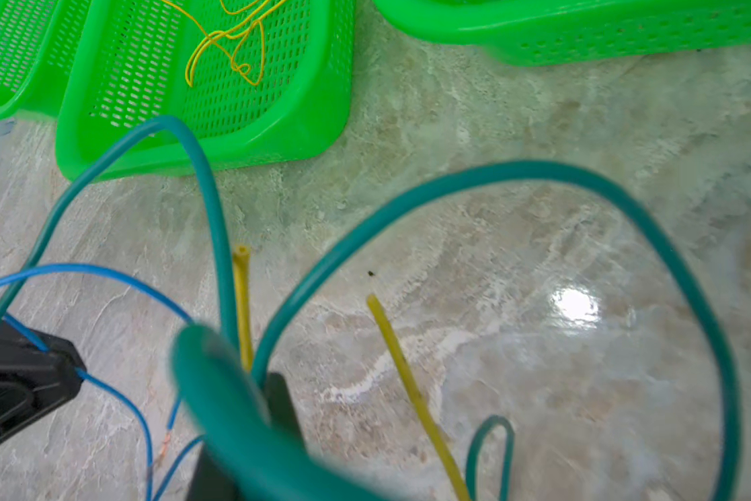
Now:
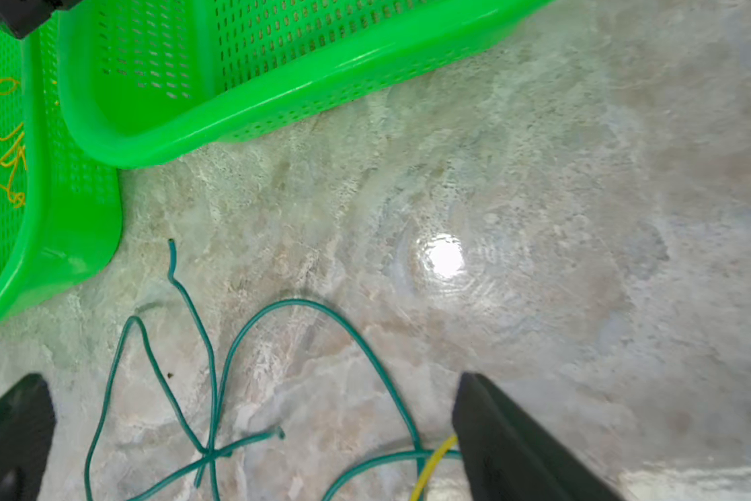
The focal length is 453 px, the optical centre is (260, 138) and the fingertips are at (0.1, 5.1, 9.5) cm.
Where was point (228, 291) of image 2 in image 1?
[462, 215]
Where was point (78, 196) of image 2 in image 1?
[330, 72]
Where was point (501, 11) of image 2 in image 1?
out of view
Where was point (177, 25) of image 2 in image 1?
out of view
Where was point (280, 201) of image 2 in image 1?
[556, 140]
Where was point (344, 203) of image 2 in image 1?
[654, 163]
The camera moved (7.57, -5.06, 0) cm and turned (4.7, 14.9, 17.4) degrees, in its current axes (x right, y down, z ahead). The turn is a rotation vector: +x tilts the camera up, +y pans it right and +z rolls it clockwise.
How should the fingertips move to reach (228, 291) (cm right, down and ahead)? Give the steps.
Match in image 1: (462, 215)
Lens distortion: small
Corrected for the turn = (462, 215) rotated by (-4.7, -14.9, -17.4) degrees = (354, 203)
Parallax in x = 354 - 228 = 126 px
Pixels from centre = 354 - 260 = 94 px
Depth = (focal length · move right - pixels from centre · move ahead) / parallax = (453 · 7.57 - 94 · 0) / 126 = (3429.21 - 0) / 126 = 3429.21 / 126 = 27.2 cm
Right of the camera ≈ -1.9 cm
Down from the camera ≈ 8.6 cm
Offset = (right, down, depth) - fingertips = (-1.9, 8.6, 27.2) - (0.1, 5.1, 9.5) = (-2.0, 3.5, 17.7) cm
Between the fingers? no
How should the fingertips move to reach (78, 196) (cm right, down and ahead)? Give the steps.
Match in image 1: (330, 72)
Lens distortion: small
Corrected for the turn = (330, 72) rotated by (-4.7, -14.9, -17.4) degrees = (196, 109)
Parallax in x = 196 - 78 = 118 px
Pixels from centre = 196 - 260 = -64 px
Depth = (focal length · move right - pixels from centre · move ahead) / parallax = (453 · 7.57 - (-64) · 0) / 118 = (3429.21 - 0) / 118 = 3429.21 / 118 = 29.1 cm
Right of the camera ≈ -11.6 cm
Down from the camera ≈ 3.5 cm
Offset = (right, down, depth) - fingertips = (-11.6, 3.5, 29.1) - (0.1, 5.1, 9.5) = (-11.7, -1.6, 19.6) cm
Between the fingers? no
